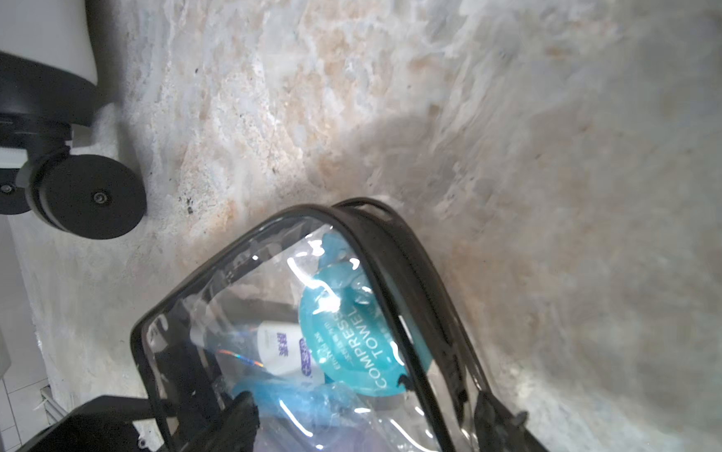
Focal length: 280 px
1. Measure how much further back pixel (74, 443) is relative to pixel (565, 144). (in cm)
Pixel (74, 443) is farther by 7.9cm.
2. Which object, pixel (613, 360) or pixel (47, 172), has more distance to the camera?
Pixel (47, 172), it's more distant.
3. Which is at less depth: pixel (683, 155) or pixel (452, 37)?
pixel (683, 155)
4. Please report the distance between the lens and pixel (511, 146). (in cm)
The camera is 10.2cm from pixel (511, 146).
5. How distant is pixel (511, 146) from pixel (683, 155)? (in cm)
Just about 4.4cm.
